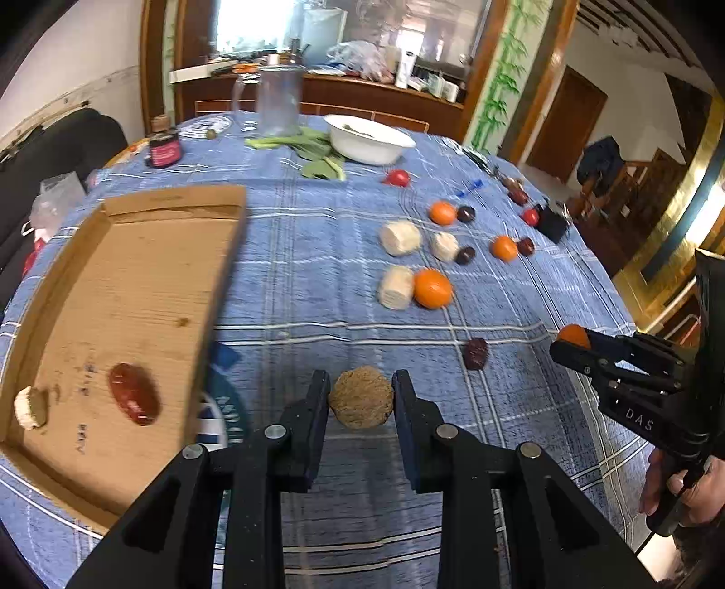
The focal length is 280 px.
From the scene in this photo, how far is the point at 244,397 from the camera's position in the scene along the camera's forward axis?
6.43 inches

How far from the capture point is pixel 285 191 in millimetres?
312

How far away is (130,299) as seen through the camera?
18.1 centimetres

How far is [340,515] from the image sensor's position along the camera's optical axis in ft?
0.414

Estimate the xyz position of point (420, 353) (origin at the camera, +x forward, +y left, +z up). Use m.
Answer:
(0.210, -0.045, -0.038)

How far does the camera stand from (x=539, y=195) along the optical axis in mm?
505

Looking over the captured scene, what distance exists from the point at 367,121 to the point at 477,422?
49.8cm

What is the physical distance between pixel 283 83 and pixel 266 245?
0.314m

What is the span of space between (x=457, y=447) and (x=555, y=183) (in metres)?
5.073

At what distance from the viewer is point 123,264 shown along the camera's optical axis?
0.660 feet

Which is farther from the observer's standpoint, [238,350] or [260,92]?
[260,92]

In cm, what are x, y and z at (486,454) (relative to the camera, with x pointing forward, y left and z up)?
(6.8, -3.7, -4.5)

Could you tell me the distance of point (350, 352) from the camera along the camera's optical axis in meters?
0.199

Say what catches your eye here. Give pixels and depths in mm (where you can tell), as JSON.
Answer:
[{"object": "pale chunk", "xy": [31, 408]}, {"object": "white bowl", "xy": [368, 138], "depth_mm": 342}, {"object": "round tan-brown chunk", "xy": [361, 406], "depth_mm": 105}, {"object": "dark jar", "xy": [164, 147], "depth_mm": 308}, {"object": "blue checked tablecloth", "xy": [317, 281], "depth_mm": 235}, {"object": "red date", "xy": [134, 393], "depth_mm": 122}]

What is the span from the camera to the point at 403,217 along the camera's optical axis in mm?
324

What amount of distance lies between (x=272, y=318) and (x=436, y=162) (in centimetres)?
44.8

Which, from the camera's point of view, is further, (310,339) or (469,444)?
(310,339)

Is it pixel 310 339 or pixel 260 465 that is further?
pixel 310 339
